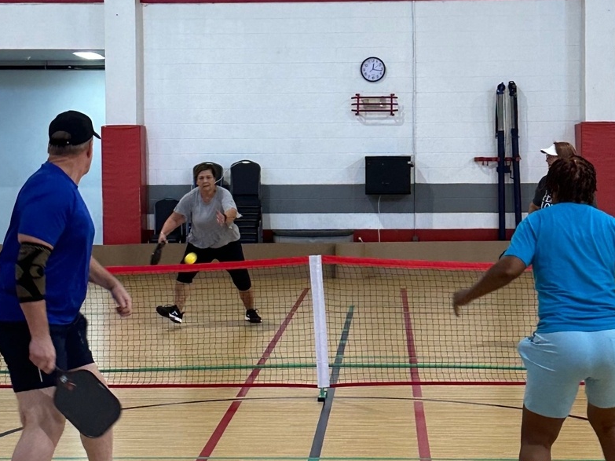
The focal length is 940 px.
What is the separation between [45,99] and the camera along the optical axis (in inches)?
856

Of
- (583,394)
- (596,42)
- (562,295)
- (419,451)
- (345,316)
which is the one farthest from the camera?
(596,42)

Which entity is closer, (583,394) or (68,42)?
(583,394)

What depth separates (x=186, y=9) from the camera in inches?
709

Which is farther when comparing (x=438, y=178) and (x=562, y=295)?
(x=438, y=178)

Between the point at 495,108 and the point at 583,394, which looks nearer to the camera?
the point at 583,394

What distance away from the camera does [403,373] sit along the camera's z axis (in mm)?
8660

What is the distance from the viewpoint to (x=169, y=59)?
18096 mm

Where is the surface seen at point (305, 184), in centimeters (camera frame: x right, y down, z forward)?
(-4, -89, 1810)

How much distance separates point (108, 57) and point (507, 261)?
1492 cm

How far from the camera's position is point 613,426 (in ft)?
13.5

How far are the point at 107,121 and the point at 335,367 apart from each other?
34.3ft

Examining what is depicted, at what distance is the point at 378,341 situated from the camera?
34.3 ft

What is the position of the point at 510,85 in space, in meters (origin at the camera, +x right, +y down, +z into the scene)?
(3.80, -2.72, 17.46)

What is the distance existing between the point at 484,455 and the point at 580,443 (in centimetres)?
66

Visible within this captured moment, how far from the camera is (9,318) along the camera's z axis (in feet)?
13.5

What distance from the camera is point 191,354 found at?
9.68 meters

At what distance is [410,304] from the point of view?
1393 cm

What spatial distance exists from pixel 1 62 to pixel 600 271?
65.0 feet

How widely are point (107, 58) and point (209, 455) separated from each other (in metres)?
13.1

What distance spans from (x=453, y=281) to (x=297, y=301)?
323cm

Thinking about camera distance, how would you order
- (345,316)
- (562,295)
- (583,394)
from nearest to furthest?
(562,295) → (583,394) → (345,316)

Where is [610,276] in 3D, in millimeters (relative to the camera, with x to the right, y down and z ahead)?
(1296, 195, 4001)
